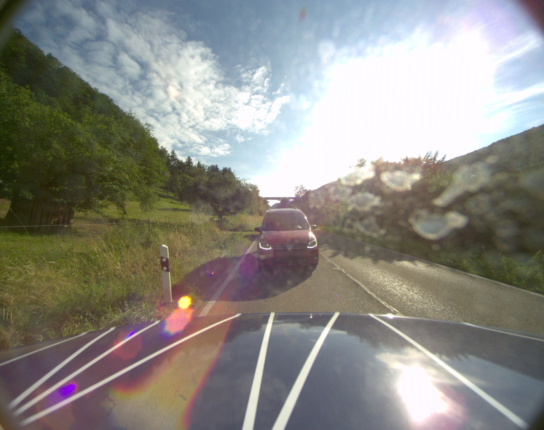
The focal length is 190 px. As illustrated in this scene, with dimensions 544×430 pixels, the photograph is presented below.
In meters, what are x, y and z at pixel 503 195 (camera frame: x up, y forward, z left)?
(0.87, 7.84, -9.46)

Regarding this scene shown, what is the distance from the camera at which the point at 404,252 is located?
24.6 ft

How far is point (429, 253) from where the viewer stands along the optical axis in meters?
7.72

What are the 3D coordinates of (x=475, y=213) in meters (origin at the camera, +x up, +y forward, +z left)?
(0.15, 8.69, -9.19)

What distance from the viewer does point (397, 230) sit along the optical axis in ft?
49.3

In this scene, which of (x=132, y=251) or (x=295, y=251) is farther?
(x=132, y=251)

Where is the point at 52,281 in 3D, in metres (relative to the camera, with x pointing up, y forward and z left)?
(-1.13, 3.36, 3.88)

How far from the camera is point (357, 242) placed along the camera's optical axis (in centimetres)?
1117

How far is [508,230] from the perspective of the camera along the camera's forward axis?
7975mm

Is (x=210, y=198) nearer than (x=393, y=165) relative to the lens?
No

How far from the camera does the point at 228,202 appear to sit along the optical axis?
22.9 m

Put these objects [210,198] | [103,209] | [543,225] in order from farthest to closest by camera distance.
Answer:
[210,198] → [103,209] → [543,225]

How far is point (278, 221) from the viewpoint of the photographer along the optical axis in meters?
7.88

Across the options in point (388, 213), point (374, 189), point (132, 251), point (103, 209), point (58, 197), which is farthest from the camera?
point (374, 189)

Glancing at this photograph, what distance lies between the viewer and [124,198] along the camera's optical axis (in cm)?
1099

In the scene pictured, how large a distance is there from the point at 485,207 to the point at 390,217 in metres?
7.17

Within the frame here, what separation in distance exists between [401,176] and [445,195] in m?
6.41

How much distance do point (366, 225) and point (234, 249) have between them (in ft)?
55.8

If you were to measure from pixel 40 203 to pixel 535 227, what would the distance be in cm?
1910

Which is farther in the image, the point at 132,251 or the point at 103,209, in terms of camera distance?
the point at 103,209

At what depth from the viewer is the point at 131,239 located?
6.30 m

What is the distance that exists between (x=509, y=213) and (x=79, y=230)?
66.6 ft

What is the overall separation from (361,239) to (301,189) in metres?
61.3
